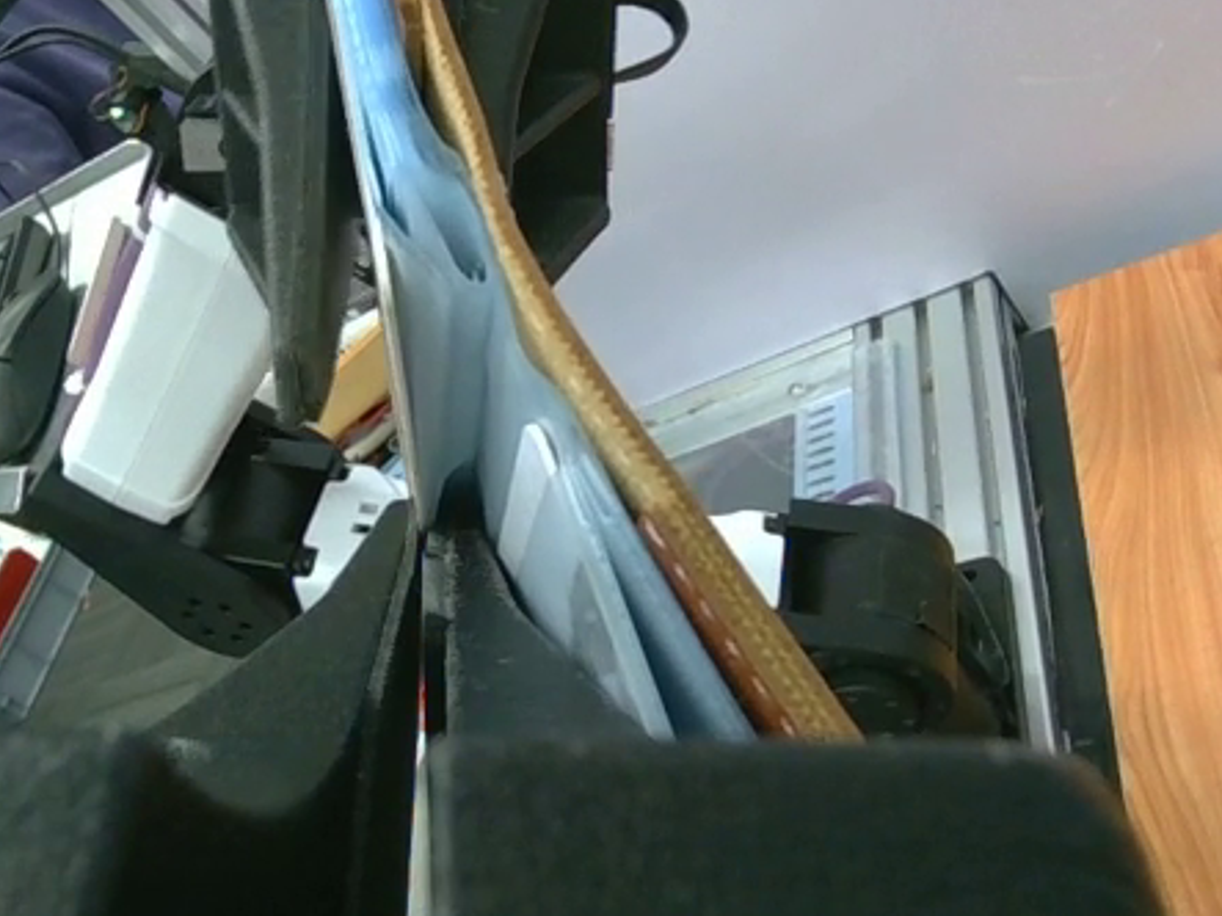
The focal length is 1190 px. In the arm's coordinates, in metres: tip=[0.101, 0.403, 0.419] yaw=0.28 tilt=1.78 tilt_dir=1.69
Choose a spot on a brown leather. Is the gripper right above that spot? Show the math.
Brown leather: at (790, 702)
Spot straight below the gripper: below the image
Error right in the image ≈ 0.038 m
Error up in the image ≈ -0.042 m, ignoring height (the point only appears above the landing spot because of the viewpoint)
Image right, in the arm's axes = (cos(yaw), sin(yaw)) = (cos(0.28), sin(0.28)) = (0.961, 0.276)
Image up, in the arm's axes = (-sin(yaw), cos(yaw)) = (-0.276, 0.961)
Move = error right · image right + error up · image up = 0.038 · (0.961, 0.276) + (-0.042) · (-0.276, 0.961) = (0.048, -0.030) m
Target = tip + move = (0.101, 0.403) + (0.048, -0.030) = (0.149, 0.373) m
Distance to move = √(0.048² + (-0.030)²) = 0.057 m
Lined up (within 0.02 m)? 0.057 ≥ 0.02, so no
